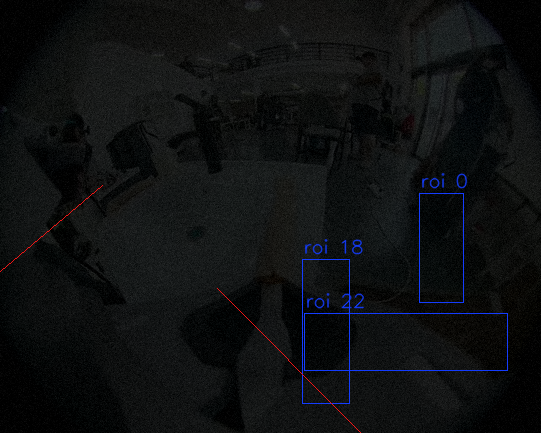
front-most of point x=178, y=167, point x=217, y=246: point x=217, y=246
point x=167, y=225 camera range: 13.0 inches
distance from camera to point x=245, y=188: 11.0 inches
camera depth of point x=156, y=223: 12.5 inches
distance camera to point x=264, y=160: 70.9 inches
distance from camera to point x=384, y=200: 38.2 inches
